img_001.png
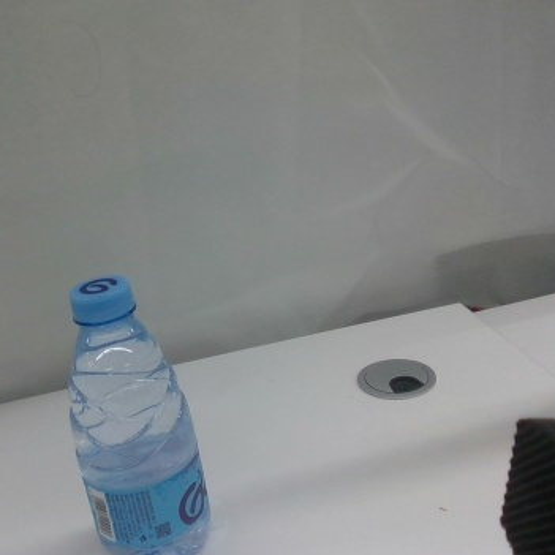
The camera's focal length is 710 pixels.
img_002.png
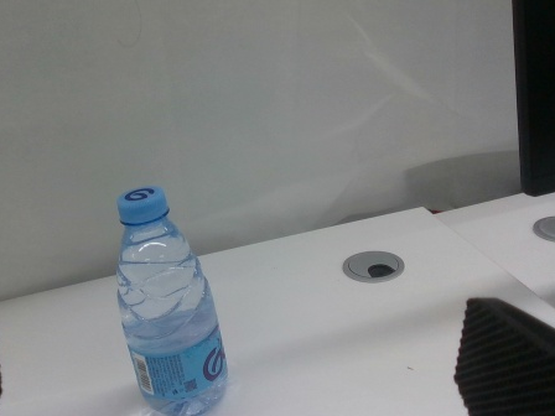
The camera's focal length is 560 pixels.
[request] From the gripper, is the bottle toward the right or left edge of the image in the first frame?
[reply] Left.
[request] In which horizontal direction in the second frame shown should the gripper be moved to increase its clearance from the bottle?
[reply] Right.
